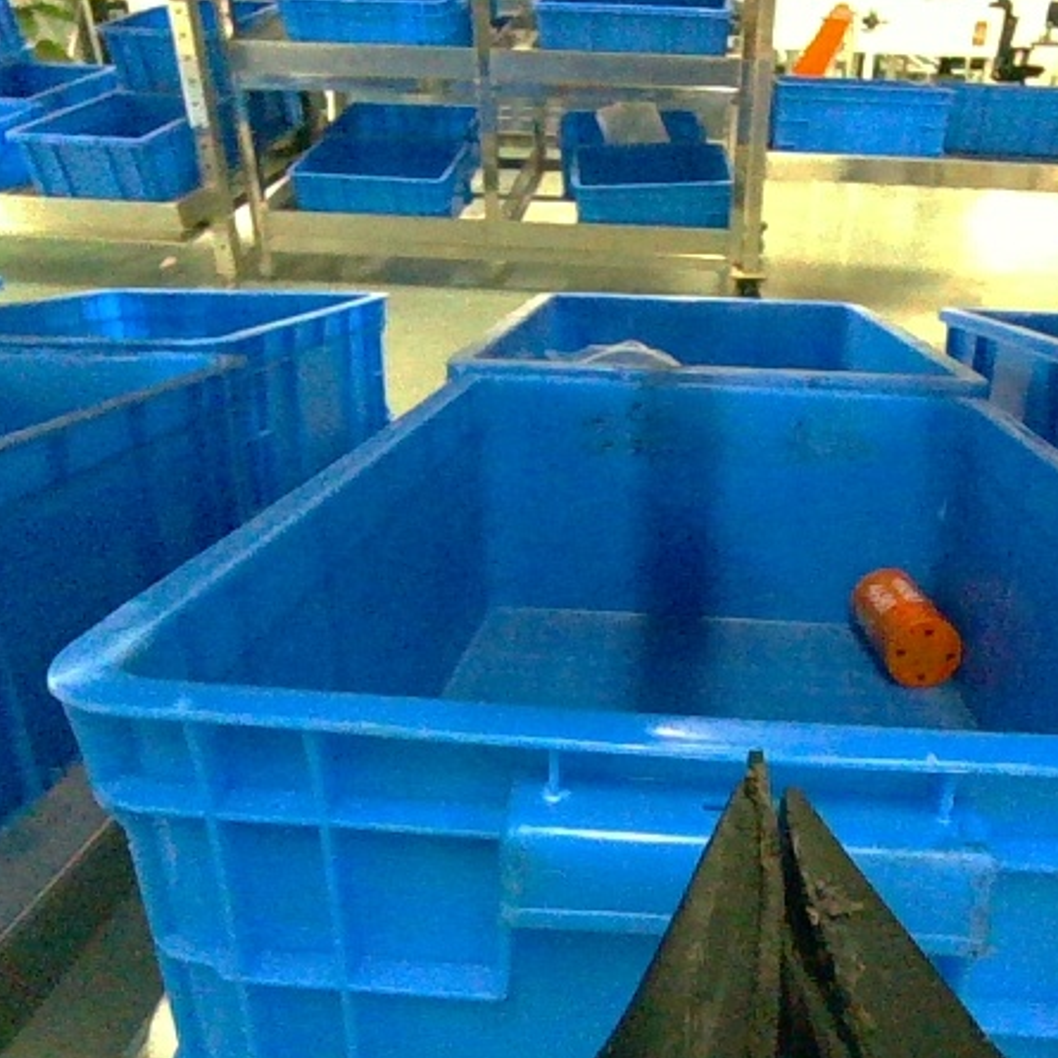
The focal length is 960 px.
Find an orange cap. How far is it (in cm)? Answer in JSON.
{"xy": [916, 645], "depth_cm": 55.3}
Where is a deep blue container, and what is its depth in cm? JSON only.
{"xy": [414, 742], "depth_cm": 20.4}
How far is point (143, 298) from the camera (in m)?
1.03
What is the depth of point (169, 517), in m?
0.54
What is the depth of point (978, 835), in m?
0.20
